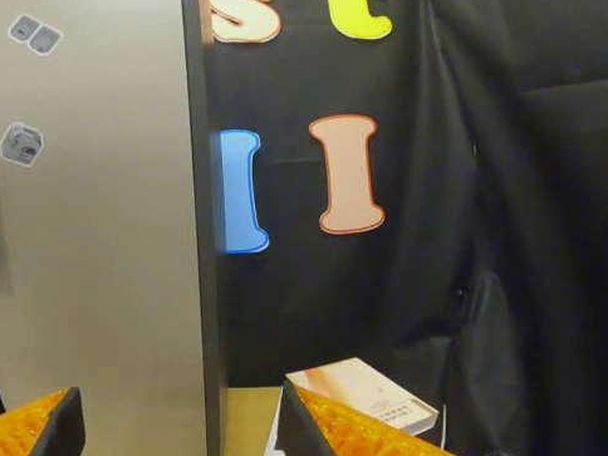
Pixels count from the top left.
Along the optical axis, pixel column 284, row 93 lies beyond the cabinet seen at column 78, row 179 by 55.6 centimetres.
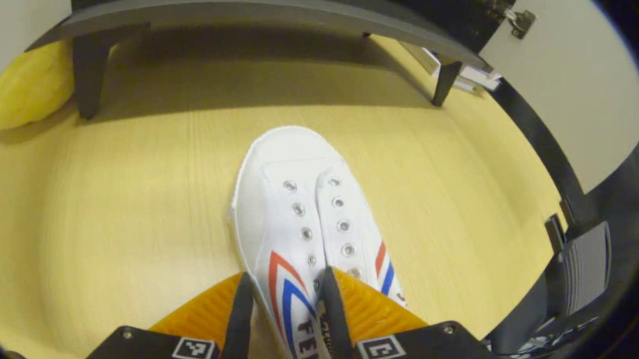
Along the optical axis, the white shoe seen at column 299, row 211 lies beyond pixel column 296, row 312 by 3.4 centimetres.
